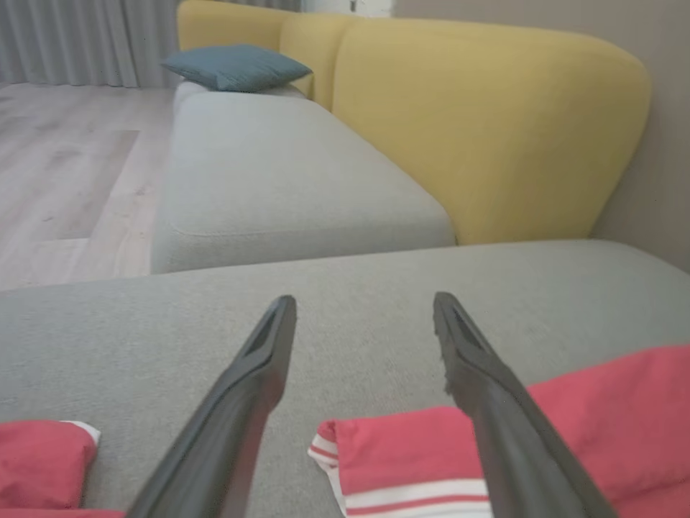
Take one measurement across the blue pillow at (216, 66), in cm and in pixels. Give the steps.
Actual size ≈ 66.2 cm
Edge pixels: (162, 64), (312, 71)
Size in pixels = sqrt((312 - 162)^2 + (71 - 64)^2) = 150 px
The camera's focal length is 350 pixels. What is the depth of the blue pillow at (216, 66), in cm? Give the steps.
Depth = focal length * actual size / size in pixels = 350 * 66.2 / 150 = 154.5 cm
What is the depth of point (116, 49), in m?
2.752
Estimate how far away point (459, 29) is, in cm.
82.0
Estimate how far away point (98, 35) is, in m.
2.663
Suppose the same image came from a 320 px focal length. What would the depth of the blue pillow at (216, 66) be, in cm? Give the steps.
Depth = focal length * actual size / size in pixels = 320 * 66.2 / 150 = 141.2 cm
